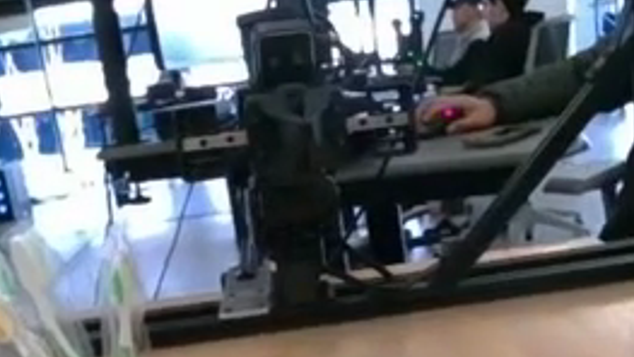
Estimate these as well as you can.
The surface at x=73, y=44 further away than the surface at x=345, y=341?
Yes
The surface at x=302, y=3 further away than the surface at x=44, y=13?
No
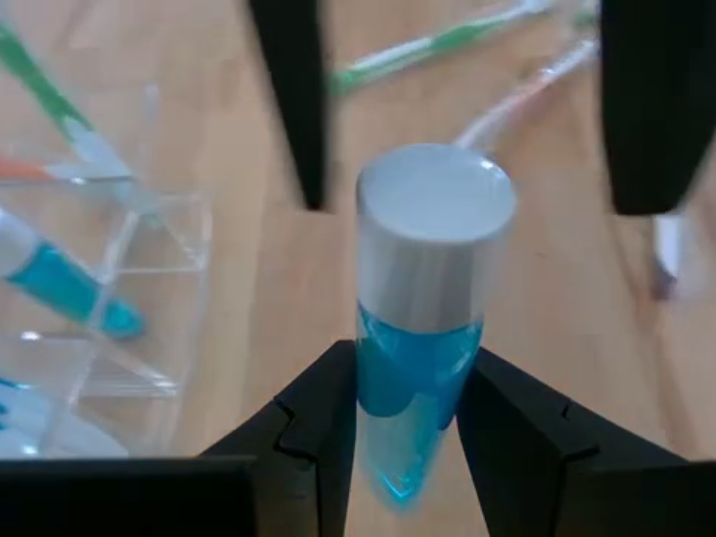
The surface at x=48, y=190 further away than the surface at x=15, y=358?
Yes
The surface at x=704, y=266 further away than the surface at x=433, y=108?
No
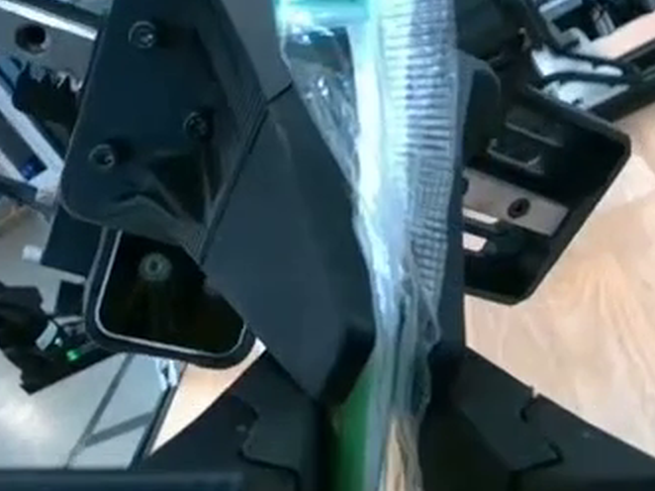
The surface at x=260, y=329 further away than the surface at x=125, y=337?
No
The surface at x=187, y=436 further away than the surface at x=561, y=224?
No
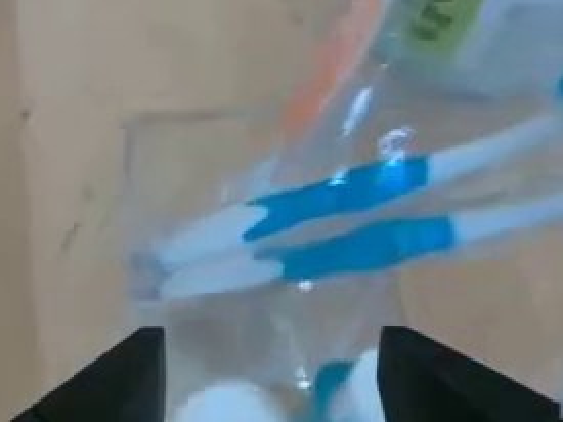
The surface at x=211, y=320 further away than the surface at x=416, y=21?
No
